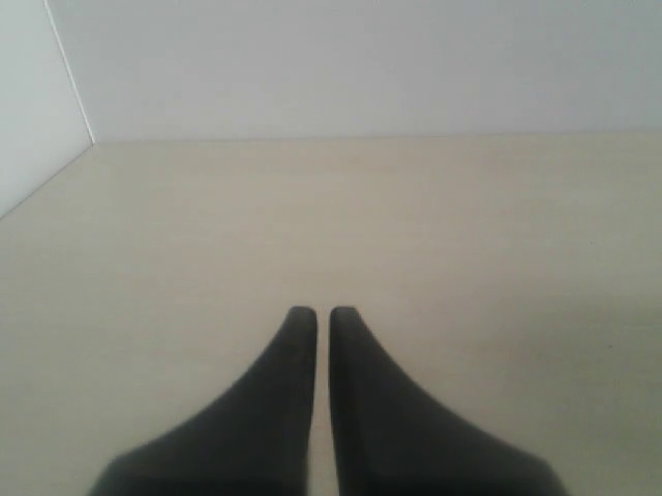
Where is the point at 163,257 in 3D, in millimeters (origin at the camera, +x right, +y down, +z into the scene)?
(-160, 32, 494)

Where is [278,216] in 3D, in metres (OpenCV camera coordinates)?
(-0.054, -0.009, 0.544)

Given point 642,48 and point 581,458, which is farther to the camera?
point 642,48

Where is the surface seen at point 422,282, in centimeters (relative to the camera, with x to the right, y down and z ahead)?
(7.9, 4.9, 43.0)

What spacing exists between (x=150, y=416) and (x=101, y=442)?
0.102 feet

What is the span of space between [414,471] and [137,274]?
46.1 cm

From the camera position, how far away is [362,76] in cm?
65.6

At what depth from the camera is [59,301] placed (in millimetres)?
450

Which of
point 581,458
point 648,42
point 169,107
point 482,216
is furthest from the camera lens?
point 169,107

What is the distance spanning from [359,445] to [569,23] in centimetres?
64.8

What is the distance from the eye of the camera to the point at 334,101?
67.9cm

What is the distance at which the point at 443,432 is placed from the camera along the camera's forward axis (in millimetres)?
66

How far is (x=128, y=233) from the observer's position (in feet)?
1.770

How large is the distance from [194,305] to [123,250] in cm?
13.0

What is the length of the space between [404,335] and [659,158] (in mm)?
411

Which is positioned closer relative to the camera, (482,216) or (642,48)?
(482,216)

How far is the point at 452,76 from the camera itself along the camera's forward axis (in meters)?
0.642

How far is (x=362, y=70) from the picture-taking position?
0.651 m

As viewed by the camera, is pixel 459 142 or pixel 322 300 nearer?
pixel 322 300

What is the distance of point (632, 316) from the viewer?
0.378m

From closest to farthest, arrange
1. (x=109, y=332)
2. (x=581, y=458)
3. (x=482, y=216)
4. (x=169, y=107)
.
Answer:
(x=581, y=458)
(x=109, y=332)
(x=482, y=216)
(x=169, y=107)

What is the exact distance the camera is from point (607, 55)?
23.82 inches

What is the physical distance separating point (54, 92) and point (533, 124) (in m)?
0.625
